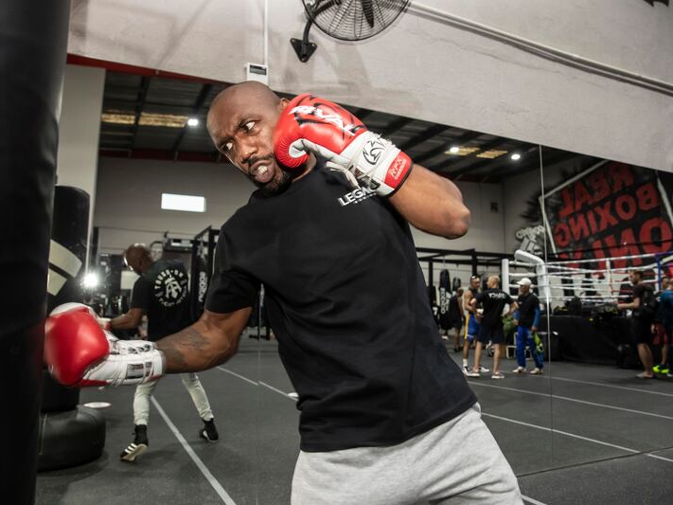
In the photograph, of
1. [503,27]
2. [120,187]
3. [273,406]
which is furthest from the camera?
[503,27]

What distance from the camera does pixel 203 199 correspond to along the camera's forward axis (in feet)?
8.42

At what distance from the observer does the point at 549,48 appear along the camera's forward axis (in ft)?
12.4

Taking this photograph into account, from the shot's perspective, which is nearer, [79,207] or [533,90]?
[79,207]

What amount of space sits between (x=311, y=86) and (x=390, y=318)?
2067 millimetres

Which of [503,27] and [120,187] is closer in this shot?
[120,187]

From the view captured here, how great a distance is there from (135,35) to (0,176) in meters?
1.94

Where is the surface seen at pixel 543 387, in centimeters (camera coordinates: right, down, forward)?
(148, 96, 363)

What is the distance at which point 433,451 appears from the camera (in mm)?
1038

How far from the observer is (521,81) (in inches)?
144

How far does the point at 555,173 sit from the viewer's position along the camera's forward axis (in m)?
3.75

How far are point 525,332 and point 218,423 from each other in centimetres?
216

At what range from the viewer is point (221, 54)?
2582 mm

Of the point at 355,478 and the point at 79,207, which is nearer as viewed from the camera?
the point at 355,478

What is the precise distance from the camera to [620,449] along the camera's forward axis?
11.5ft

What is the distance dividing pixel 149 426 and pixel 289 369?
2.75 meters

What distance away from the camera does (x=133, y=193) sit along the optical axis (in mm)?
2481

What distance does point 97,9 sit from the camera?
2.30 metres

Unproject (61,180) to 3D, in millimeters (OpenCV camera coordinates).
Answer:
(-1412, -370, 2557)

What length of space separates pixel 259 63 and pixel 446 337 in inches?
72.1

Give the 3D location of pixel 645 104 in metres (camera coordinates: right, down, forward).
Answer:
(2.59, -1.24, 4.29)

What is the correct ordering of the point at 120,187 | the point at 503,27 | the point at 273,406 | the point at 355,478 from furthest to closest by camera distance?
the point at 503,27
the point at 273,406
the point at 120,187
the point at 355,478

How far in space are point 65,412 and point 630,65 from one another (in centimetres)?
496
